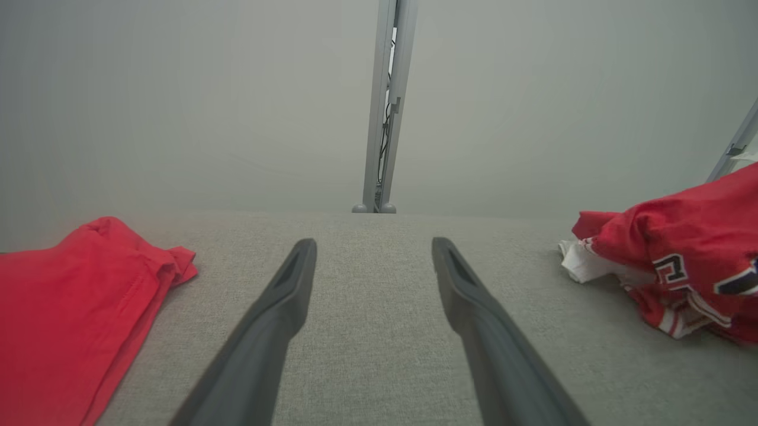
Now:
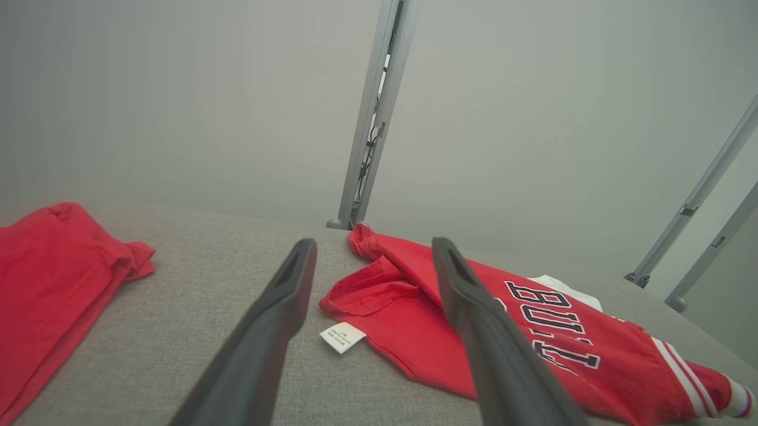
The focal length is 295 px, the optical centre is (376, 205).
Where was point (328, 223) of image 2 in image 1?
[354, 209]
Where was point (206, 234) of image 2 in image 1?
[240, 232]
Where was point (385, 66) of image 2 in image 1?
[392, 41]
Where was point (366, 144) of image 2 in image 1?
[382, 126]
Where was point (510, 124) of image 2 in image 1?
[531, 83]
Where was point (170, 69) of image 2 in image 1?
[180, 75]
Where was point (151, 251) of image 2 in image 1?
[192, 254]
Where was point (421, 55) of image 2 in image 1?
[429, 23]
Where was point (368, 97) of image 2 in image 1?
[379, 80]
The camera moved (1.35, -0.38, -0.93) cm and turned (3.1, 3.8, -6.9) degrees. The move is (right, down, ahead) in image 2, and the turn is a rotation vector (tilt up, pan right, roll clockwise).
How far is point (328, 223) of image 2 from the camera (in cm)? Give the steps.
Same point in image 1: (354, 209)
Lens distortion: small
Corrected for the turn = (354, 209) rotated by (-3.1, -3.8, 6.9) degrees = (333, 221)
Shift in x = 333 - 328 = 5 px, too small to triangulate
Estimated depth ~ 74.4 cm
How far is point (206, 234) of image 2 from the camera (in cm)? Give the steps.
Same point in image 1: (240, 232)
Lens distortion: small
Corrected for the turn = (240, 232) rotated by (-3.1, -3.8, 6.9) degrees = (211, 231)
Shift in x = 211 - 206 = 5 px, too small to triangulate
Estimated depth ~ 35.3 cm
